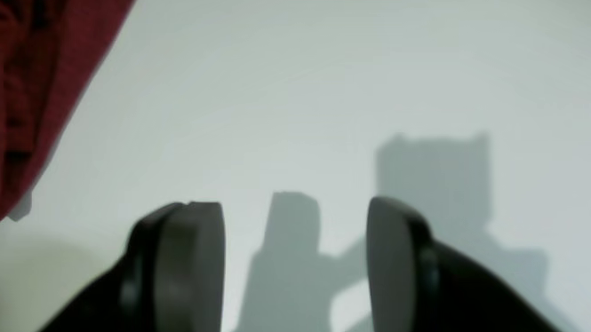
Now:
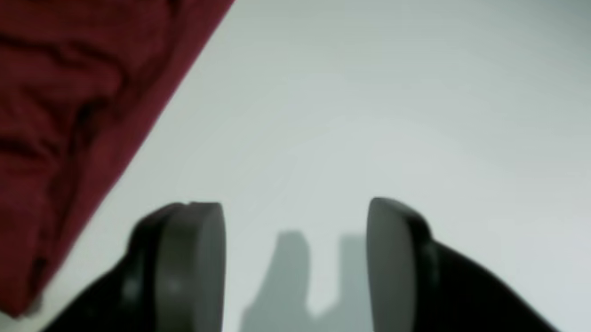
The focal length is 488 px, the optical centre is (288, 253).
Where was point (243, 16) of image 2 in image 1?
out of view
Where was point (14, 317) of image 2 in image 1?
out of view
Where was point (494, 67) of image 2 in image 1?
out of view
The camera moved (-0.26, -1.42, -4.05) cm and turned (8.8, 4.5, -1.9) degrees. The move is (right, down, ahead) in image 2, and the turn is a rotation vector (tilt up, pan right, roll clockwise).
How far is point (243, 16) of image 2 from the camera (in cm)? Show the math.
In image 1: out of view, so can't triangulate
Depth ≈ 25.3 cm
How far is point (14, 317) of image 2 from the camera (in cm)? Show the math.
In image 1: out of view, so can't triangulate
Depth ≈ 21.2 cm
